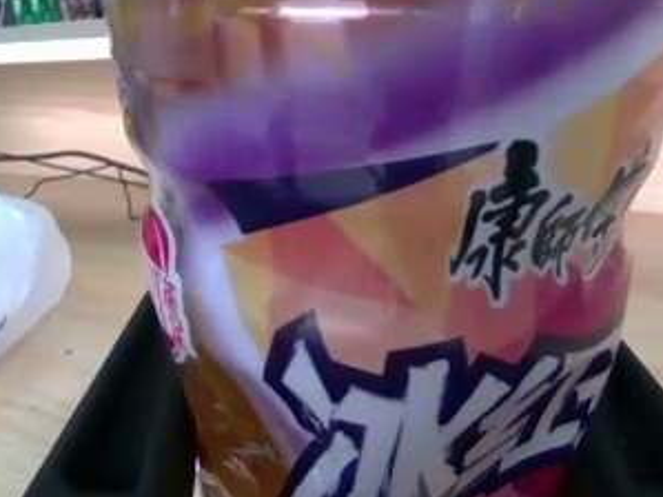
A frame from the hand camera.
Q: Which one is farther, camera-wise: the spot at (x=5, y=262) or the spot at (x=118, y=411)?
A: the spot at (x=5, y=262)
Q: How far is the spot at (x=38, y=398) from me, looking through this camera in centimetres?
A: 42.6 cm
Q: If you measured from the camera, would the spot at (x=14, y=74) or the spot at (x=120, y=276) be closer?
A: the spot at (x=120, y=276)
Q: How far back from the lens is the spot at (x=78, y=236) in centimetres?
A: 65.2 cm
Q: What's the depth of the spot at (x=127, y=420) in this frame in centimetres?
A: 9.0 cm
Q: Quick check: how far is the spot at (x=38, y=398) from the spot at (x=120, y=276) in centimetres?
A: 16.0 cm
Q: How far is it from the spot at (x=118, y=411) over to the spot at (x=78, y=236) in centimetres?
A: 59.7 cm
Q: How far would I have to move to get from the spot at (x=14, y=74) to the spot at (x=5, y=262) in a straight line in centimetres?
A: 43.1 cm
